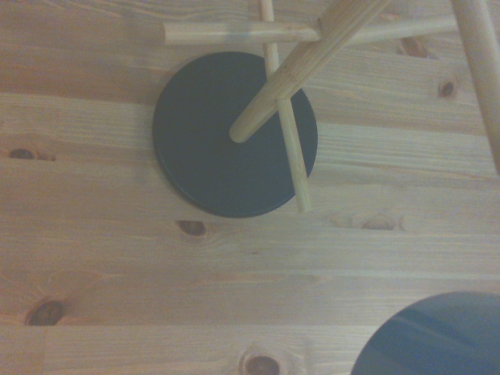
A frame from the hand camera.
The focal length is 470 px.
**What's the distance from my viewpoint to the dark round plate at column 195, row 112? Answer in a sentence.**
Looking through the camera, the dark round plate at column 195, row 112 is about 16.9in away.

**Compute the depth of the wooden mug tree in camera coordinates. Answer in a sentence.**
The wooden mug tree has a depth from the camera of 16.4in.

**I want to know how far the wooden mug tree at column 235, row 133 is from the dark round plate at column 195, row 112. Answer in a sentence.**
In the real scene, the wooden mug tree at column 235, row 133 and the dark round plate at column 195, row 112 are separated by 1.7in, point to point.

